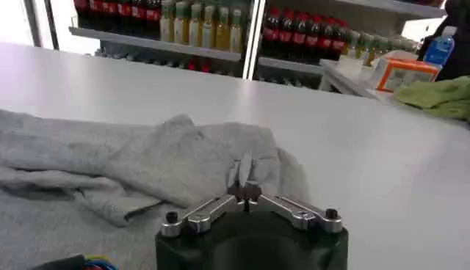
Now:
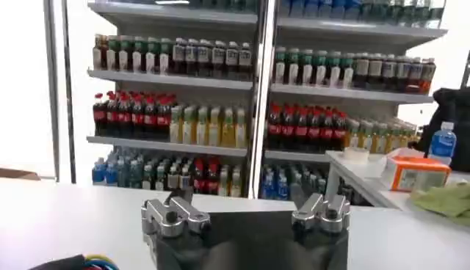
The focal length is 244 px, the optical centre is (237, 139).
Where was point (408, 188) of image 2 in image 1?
[393, 89]
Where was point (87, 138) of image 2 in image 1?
[70, 29]
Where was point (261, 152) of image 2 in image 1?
[255, 59]
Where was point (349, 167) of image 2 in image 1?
[342, 71]
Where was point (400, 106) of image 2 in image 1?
[407, 22]
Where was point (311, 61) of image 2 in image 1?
out of view
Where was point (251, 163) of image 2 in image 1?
[244, 69]
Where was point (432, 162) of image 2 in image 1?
[423, 64]
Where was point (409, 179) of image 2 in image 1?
[396, 79]
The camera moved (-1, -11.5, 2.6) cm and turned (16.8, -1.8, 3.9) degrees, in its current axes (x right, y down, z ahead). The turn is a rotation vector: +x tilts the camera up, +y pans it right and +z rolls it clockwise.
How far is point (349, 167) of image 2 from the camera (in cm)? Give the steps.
Match in image 1: (342, 71)
Lens distortion: small
Corrected for the turn = (342, 71) rotated by (-16.8, 1.8, -3.9) degrees = (344, 137)
Disparity in y = 137 - 167 = -30 px
Pixels from centre = 137 - 139 = -2 px
Depth = (focal length * move down - pixels from centre * move ahead) / disparity = (244 * (-11.5) - (-2) * 2.6) / (-30) = (-2806 - (-5.2)) / (-30) = -2800.8 / (-30) = 93.4 cm
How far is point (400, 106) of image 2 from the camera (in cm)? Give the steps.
Match in image 1: (407, 22)
Lens distortion: small
Corrected for the turn = (407, 22) rotated by (-16.8, 1.8, -3.9) degrees = (396, 89)
Disparity in y = 89 - 106 = -17 px
Pixels from centre = 89 - 139 = -50 px
Depth = (focal length * move down - pixels from centre * move ahead) / disparity = (244 * (-11.5) - (-50) * 2.6) / (-17) = (-2806 - (-130)) / (-17) = -2676 / (-17) = 157.4 cm
